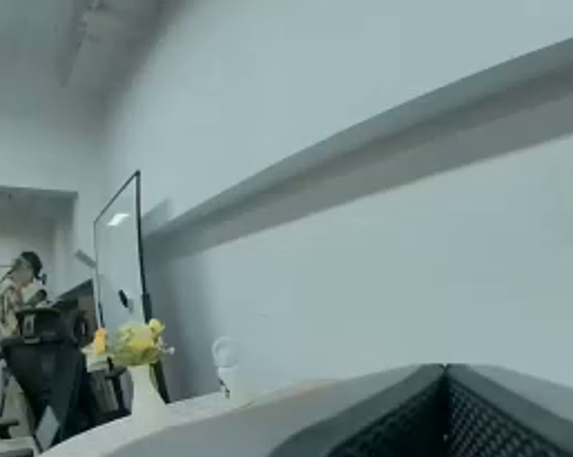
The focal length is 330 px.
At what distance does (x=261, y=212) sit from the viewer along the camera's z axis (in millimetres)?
1458

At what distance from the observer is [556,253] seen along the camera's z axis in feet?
1.894

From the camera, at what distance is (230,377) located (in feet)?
3.591

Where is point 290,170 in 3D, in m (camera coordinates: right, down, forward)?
(0.011, -0.198, 1.195)

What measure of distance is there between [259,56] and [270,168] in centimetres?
44.2

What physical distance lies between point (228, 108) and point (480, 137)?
1.002 meters

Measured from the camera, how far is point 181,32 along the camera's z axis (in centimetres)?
192.4

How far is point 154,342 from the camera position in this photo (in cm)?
102.8

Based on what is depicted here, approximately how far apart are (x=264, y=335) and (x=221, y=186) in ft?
2.094

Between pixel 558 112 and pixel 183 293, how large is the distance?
6.875 ft

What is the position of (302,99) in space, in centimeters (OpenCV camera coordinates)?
(3.1, -39.2, 101.8)

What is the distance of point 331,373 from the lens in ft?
3.899

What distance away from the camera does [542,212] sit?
0.598m

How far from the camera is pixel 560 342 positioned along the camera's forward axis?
0.575 m

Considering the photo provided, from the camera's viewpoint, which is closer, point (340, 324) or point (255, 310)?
point (340, 324)

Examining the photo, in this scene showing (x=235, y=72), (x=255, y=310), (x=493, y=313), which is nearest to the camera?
(x=493, y=313)

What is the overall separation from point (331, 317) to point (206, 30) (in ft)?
4.878

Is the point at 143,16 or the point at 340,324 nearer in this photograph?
the point at 340,324

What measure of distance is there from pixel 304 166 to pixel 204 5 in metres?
1.244

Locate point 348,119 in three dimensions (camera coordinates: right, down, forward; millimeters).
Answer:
(151, -288, 863)

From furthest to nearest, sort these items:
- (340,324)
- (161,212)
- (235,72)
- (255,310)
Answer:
1. (161,212)
2. (255,310)
3. (235,72)
4. (340,324)

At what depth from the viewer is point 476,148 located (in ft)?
2.377

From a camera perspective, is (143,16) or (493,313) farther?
(143,16)
